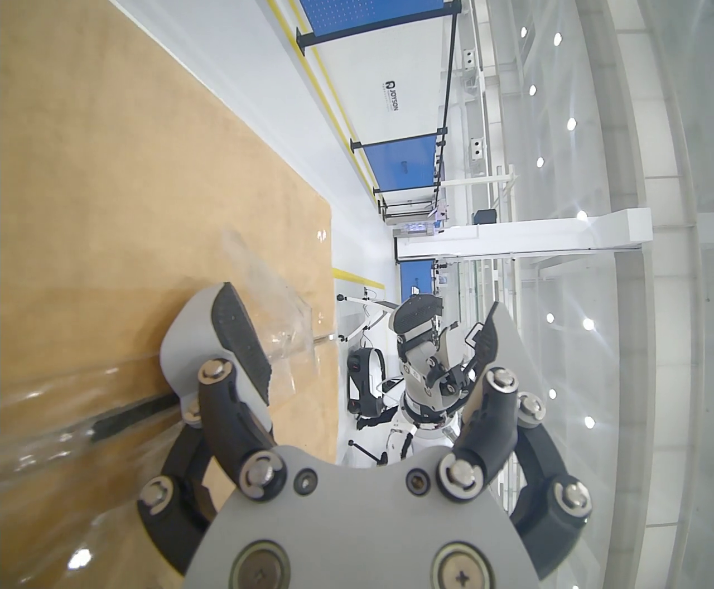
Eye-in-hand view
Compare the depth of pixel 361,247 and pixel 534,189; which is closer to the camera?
Pixel 361,247
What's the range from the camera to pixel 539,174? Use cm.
About 660 cm
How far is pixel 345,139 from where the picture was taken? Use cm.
About 304 cm
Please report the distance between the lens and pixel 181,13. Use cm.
About 92 cm
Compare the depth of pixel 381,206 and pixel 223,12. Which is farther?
Pixel 381,206
